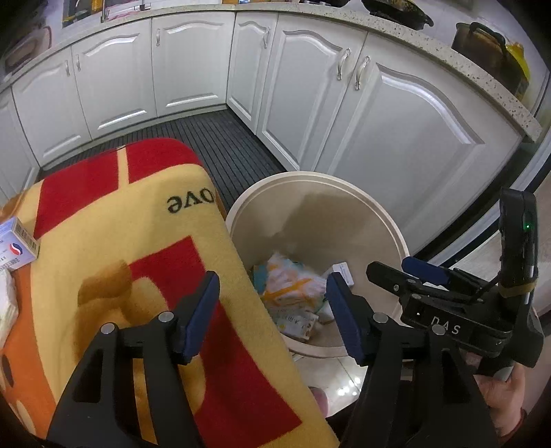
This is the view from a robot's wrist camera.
- Judge whether the spot at (327,356) lies more than 20 inches away from the camera.
- no
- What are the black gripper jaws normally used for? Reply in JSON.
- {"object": "gripper jaws", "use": "grasping and holding objects"}
- What's the z-distance of the spot at (391,138) from the camera (inches)? Round it. Answer in a sentence.
- It's about 18 inches away.
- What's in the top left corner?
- White cabinets
- What distance is the red-and-yellow blanket at (137,223) from the camera at (inches)? Round it. Tell me briefly.
- Approximately 6 inches.
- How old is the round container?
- I can't tell its age from the photo.
- distance the red-and-yellow blanket at (137,223) and the spot at (288,212)
(Unit: inches) Round it. Tell me briefly.
- Straight line: 10 inches.
